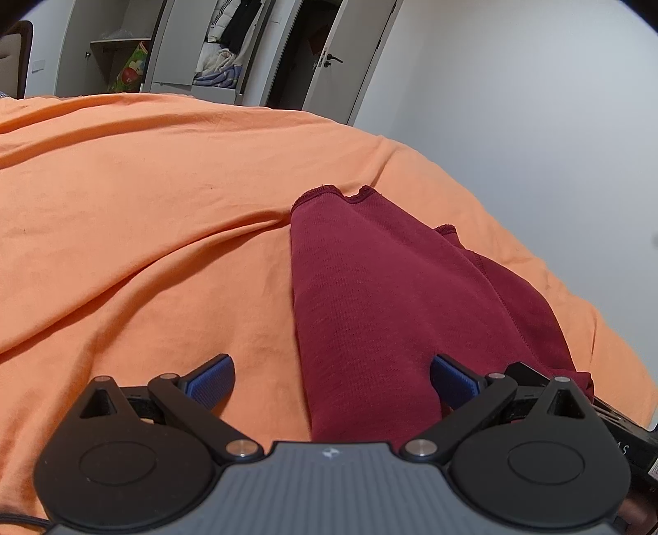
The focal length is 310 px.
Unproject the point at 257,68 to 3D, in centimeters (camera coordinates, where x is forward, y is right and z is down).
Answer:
(214.6, -69.0, -193.0)

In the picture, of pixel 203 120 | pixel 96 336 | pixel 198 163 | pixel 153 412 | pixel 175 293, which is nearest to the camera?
pixel 153 412

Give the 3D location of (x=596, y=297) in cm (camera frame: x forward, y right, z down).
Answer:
(98.3, 115.9, 5.3)

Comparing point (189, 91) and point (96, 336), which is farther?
point (189, 91)

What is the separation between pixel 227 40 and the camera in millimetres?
1962

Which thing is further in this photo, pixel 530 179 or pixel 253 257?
pixel 530 179

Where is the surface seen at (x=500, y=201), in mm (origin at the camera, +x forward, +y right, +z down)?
(1593, 988, -507)

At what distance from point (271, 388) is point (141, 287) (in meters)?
0.096

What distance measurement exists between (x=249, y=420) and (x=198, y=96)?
9.653 feet

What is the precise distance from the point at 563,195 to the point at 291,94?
3672 mm

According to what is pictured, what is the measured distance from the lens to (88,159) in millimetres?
226

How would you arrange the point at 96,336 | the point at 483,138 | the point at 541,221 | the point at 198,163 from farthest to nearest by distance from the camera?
the point at 483,138 → the point at 541,221 → the point at 198,163 → the point at 96,336

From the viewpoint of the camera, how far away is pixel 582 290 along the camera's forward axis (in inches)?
41.91

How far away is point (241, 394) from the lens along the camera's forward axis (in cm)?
14.4

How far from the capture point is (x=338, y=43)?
5.742ft

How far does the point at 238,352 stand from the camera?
0.160m

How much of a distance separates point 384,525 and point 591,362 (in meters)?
0.331

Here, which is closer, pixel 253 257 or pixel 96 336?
pixel 96 336

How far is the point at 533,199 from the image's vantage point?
1.360 m

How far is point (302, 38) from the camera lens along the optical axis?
336.1 cm

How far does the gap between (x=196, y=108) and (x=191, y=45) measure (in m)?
2.480

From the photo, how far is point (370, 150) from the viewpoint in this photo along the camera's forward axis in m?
0.576

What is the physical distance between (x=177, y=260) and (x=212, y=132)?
13.03 inches
